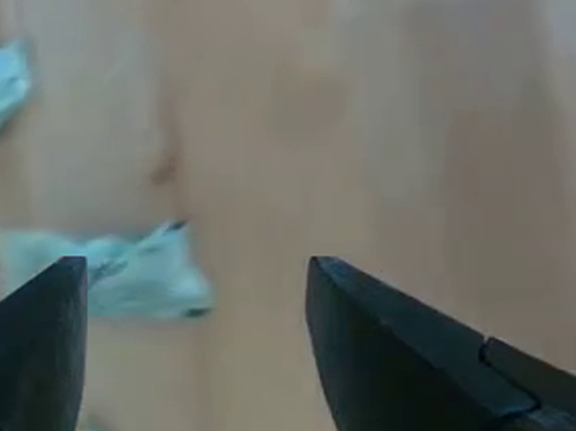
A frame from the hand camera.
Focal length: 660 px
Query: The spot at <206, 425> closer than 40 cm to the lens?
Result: yes
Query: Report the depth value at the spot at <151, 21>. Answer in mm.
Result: Somewhere near 170 mm.
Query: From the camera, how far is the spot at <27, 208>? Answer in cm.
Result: The camera is 17.9 cm from the spot at <27, 208>.
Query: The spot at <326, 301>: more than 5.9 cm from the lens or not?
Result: yes
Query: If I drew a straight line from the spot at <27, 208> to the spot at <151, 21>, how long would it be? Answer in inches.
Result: Somewhere around 2.5 in.
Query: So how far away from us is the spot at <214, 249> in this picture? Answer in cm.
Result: I'd estimate 17.1 cm.
